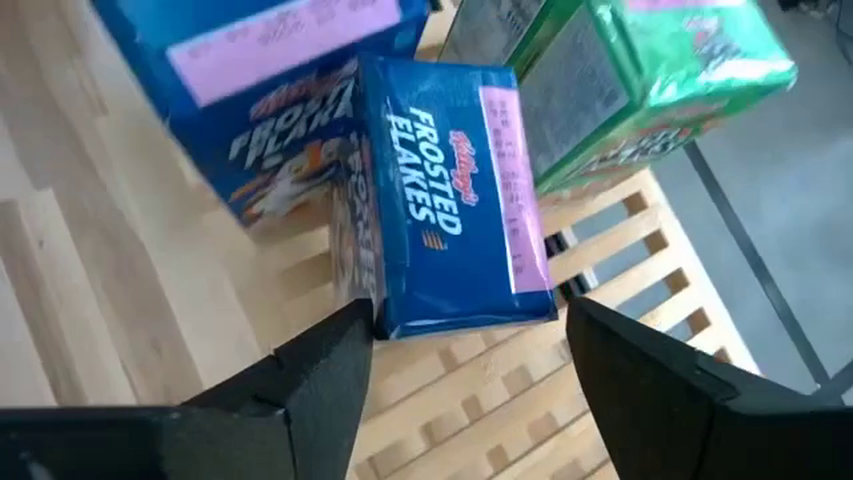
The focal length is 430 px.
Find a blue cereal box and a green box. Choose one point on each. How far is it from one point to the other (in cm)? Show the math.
Blue cereal box: at (440, 246), depth ~ 10.3 cm
Green box: at (637, 68), depth ~ 12.9 cm
Difference in the image plane ~ 8.0 cm
Depth difference = 12.9 - 10.3 = 2.6 cm
Straight-line distance = sqrt(difference in the image plane**2 + depth difference**2) = sqrt(8.0**2 + 2.6**2) = 8.4 cm
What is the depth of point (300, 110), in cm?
12.2
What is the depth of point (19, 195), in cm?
32.8
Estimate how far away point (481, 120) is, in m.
0.12
